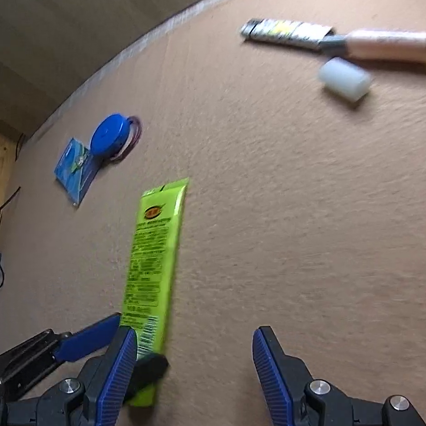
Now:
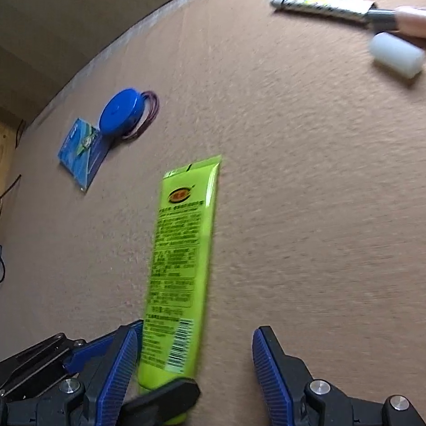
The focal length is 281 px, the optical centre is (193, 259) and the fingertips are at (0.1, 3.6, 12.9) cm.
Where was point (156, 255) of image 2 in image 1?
[132, 262]
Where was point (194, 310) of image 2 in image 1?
[159, 309]
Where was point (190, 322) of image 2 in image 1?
[155, 319]
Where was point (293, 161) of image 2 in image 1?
[245, 182]
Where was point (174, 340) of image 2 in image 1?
[143, 333]
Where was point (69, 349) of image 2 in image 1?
[56, 341]
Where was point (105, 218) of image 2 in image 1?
[93, 231]
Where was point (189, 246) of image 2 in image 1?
[157, 256]
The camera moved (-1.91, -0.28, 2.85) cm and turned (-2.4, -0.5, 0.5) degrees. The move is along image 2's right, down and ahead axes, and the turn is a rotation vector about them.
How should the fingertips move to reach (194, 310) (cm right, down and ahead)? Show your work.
Same point in image 1: (159, 309)
Lens distortion: small
Without the rotation = (159, 309) rotated by (2.4, 0.5, -0.5) degrees = (162, 297)
Disparity in x = 162 - 194 = -32 px
Pixels from centre = 162 - 193 = -31 px
Depth = (focal length * move right - pixels from centre * move ahead) / disparity = (281 * (-1.91) - (-31) * 2.85) / (-32) = (-536.71 - (-88.35)) / (-32) = -448.36 / (-32) = 14.0 cm
Right of the camera = (x - centre x) * depth / focal length = (194 - 193) * 14.0 / 281 = 0.0 cm
Down from the camera = (y - centre y) * depth / focal length = (310 - 259) * 14.0 / 281 = 2.5 cm
From the fingertips = (right, down, depth) - fingertips = (0.0, 2.5, 14.0) - (0.1, 3.6, 12.9) = (-0.1, -1.1, 1.1) cm
If I closed now, would that point be between the fingertips? maybe
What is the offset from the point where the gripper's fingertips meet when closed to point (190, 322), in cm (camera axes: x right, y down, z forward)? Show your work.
Same point in image 1: (155, 319)
Lens distortion: small
Without the rotation = (155, 319) rotated by (2.4, 0.5, -0.5) degrees = (158, 307)
Disparity in x = 158 - 190 = -32 px
Pixels from centre = 158 - 193 = -35 px
Depth = (focal length * move right - pixels from centre * move ahead) / disparity = (281 * (-1.91) - (-35) * 2.85) / (-32) = (-536.71 - (-99.75)) / (-32) = -436.96 / (-32) = 13.7 cm
Right of the camera = (x - centre x) * depth / focal length = (190 - 193) * 13.7 / 281 = -0.1 cm
Down from the camera = (y - centre y) * depth / focal length = (322 - 259) * 13.7 / 281 = 3.1 cm
From the fingertips = (right, down, depth) - fingertips = (-0.1, 3.1, 13.7) - (0.1, 3.6, 12.9) = (-0.2, -0.5, 0.8) cm
If I closed now, would that point be between the fingertips? maybe
